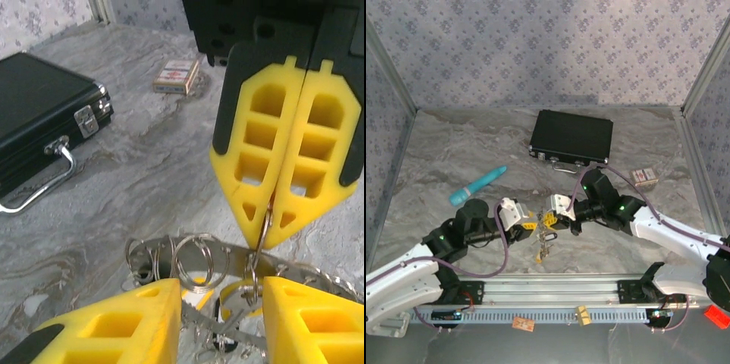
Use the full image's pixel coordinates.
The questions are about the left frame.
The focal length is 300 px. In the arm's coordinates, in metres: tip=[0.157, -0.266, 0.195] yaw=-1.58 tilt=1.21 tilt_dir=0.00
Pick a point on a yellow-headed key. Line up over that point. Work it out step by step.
Yellow-headed key: pixel (232, 291)
Spot straight below the gripper: (223, 336)
Gap right in the image ≈ 0.004 m
Gap up in the image ≈ 0.011 m
Image right, in the arm's axes = (cos(yaw), sin(yaw)) = (cos(-1.58), sin(-1.58)) = (-0.009, -1.000)
Image up, in the arm's axes = (-sin(yaw), cos(yaw)) = (1.000, -0.009)
Move = gap right · image right + gap up · image up = 0.004 · (-0.009, -1.000) + 0.011 · (1.000, -0.009) = (0.011, -0.004) m
New position = tip + move = (0.157, -0.266) + (0.011, -0.004) = (0.168, -0.270) m
Length of the move = √(0.011² + (-0.004)²) = 0.012 m
Already lined up (within 0.02 m)? 0.012 < 0.02, so yes
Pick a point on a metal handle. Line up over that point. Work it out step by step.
Metal handle: pixel (36, 195)
Spot straight below the gripper: (223, 336)
Gap right in the image ≈ -0.221 m
Gap up in the image ≈ 0.190 m
Image right, in the arm's axes = (cos(yaw), sin(yaw)) = (cos(-1.58), sin(-1.58)) = (-0.009, -1.000)
Image up, in the arm's axes = (-sin(yaw), cos(yaw)) = (1.000, -0.009)
Move = gap right · image right + gap up · image up = -0.221 · (-0.009, -1.000) + 0.190 · (1.000, -0.009) = (0.192, 0.219) m
New position = tip + move = (0.157, -0.266) + (0.192, 0.219) = (0.349, -0.047) m
Length of the move = √(0.192² + 0.219²) = 0.291 m
Already lined up (within 0.02 m)? 0.291 ≥ 0.02, so no
